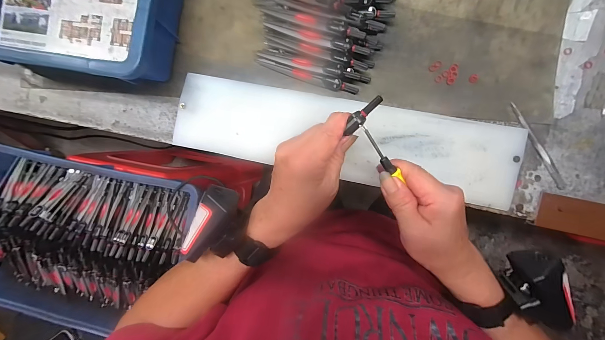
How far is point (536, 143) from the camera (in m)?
0.29
